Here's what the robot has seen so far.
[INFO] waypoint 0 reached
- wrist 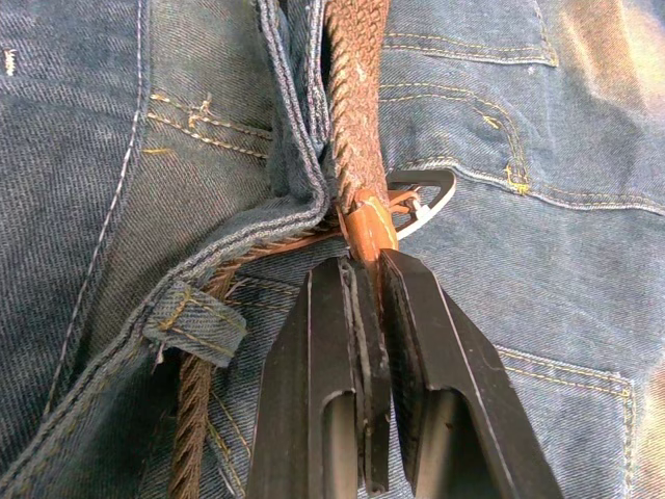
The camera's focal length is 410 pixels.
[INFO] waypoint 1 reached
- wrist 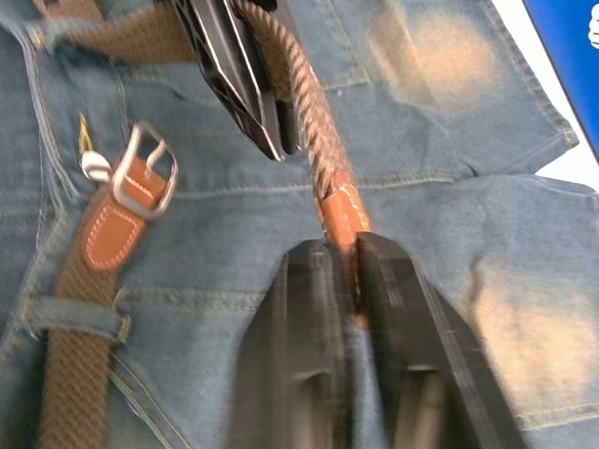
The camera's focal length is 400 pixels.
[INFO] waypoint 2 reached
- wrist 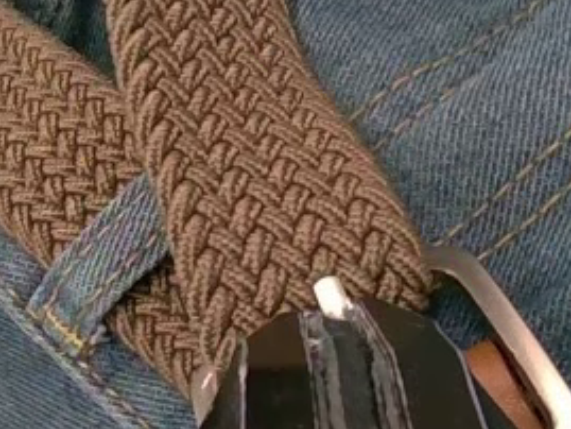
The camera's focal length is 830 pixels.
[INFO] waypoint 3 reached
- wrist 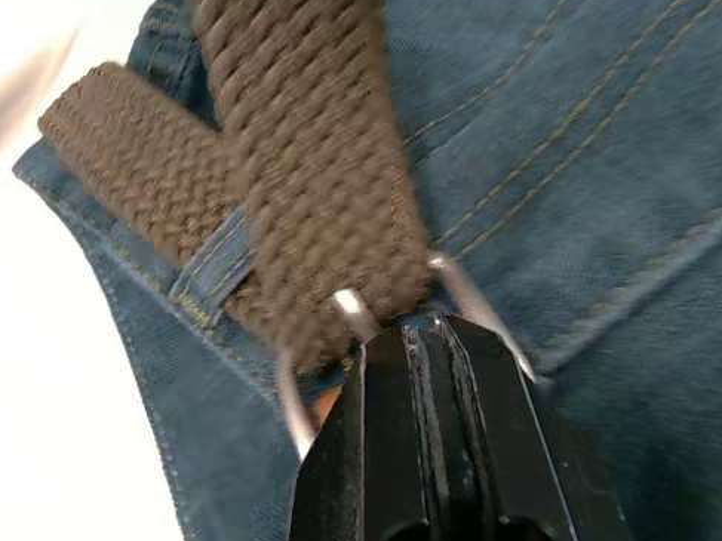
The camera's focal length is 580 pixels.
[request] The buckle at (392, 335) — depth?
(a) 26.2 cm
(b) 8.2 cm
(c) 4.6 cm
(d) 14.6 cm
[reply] (b) 8.2 cm
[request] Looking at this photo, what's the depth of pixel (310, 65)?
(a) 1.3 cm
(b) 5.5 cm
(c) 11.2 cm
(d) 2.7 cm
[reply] (c) 11.2 cm
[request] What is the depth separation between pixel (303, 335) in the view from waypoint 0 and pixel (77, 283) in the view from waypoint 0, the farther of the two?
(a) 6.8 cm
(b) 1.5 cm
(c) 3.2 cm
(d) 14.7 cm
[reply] (c) 3.2 cm
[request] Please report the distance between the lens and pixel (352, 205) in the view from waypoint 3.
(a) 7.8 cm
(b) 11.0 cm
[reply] (b) 11.0 cm
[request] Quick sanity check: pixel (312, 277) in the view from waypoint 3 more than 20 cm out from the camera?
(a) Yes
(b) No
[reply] (b) No
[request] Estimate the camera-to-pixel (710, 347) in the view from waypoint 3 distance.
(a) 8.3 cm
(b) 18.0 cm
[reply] (a) 8.3 cm
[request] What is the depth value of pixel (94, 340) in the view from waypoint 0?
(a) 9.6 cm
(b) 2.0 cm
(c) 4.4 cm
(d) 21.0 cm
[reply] (a) 9.6 cm
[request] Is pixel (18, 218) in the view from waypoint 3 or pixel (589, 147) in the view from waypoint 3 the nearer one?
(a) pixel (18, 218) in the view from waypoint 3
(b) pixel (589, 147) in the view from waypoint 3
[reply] (b) pixel (589, 147) in the view from waypoint 3
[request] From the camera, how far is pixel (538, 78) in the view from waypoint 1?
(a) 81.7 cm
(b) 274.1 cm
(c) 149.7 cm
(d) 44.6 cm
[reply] (d) 44.6 cm
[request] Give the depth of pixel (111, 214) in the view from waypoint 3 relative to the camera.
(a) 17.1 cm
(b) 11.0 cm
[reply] (a) 17.1 cm
